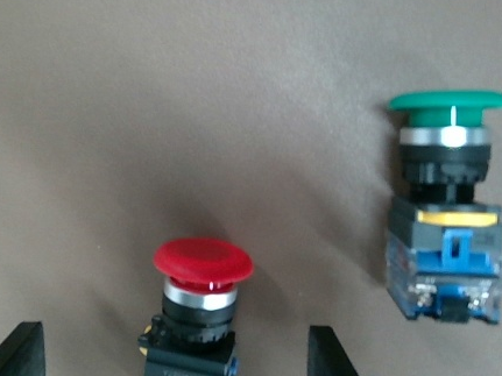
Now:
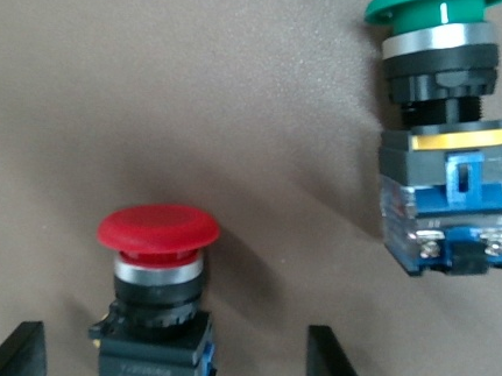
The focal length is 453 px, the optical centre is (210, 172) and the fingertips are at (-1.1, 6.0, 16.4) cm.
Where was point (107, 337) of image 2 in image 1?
[153, 346]
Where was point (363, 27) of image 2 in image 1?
[385, 110]
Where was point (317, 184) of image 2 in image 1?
[334, 233]
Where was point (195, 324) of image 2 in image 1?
[226, 341]
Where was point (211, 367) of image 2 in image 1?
out of view
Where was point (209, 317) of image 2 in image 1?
[235, 335]
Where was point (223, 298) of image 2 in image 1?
[246, 320]
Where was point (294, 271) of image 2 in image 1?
[309, 303]
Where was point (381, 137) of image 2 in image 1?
[391, 202]
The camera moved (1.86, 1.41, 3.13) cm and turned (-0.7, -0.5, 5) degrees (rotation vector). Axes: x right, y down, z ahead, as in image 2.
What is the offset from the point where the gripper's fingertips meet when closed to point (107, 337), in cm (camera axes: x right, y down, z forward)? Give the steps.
In image 1: (153, 346)
Lens distortion: small
Without the rotation = (153, 346) rotated by (0.7, 0.5, -5) degrees = (172, 344)
Parallax in x = 172 - 107 = 65 px
Pixels from centre = 172 - 210 = -38 px
Depth = (focal length × move right - pixels from centre × move ahead) / parallax = (453 × 1.86 - (-38) × 3.13) / 65 = (842.58 - (-118.94)) / 65 = 961.52 / 65 = 14.8 cm
Right of the camera = (x - centre x) × depth / focal length = (107 - 210) × 14.8 / 453 = -3.4 cm
Down from the camera = (y - centre y) × depth / focal length = (337 - 172) × 14.8 / 453 = 5.4 cm
From the fingertips = (right, down, depth) - fingertips = (-3.4, 5.4, 14.8) - (-1.1, 6.0, 16.4) = (-2.3, -0.6, -1.6) cm
Between the fingers? maybe
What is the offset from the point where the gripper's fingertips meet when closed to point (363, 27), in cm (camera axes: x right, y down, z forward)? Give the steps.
In image 1: (385, 110)
Lens distortion: small
Without the rotation = (385, 110) rotated by (0.7, 0.5, -5) degrees = (384, 89)
Parallax in y = 89 - 27 = 62 px
Pixels from centre = 89 - 172 = -83 px
Depth = (focal length × move down - pixels from centre × move ahead) / parallax = (453 × 1.41 - (-83) × 3.13) / 62 = (638.73 - (-259.79)) / 62 = 898.52 / 62 = 14.5 cm
Right of the camera = (x - centre x) × depth / focal length = (363 - 210) × 14.5 / 453 = 4.9 cm
Down from the camera = (y - centre y) × depth / focal length = (27 - 172) × 14.5 / 453 = -4.6 cm
From the fingertips = (right, down, depth) - fingertips = (4.9, -4.6, 14.5) - (-1.1, 6.0, 16.4) = (6.0, -10.6, -1.9) cm
Between the fingers? no
